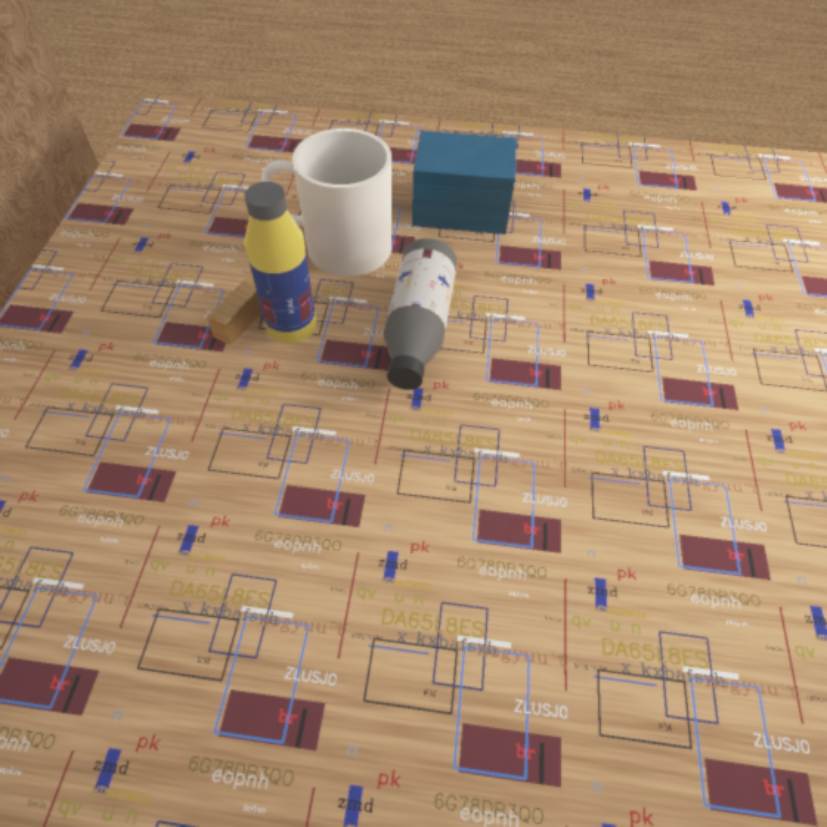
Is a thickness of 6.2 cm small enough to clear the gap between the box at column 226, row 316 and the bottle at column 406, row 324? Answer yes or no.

Yes

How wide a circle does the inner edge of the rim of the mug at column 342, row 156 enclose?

8.0 cm

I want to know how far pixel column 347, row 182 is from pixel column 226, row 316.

19.2 cm

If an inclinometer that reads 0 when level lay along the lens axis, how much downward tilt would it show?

56°

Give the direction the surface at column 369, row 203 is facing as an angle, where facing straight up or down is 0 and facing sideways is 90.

89°

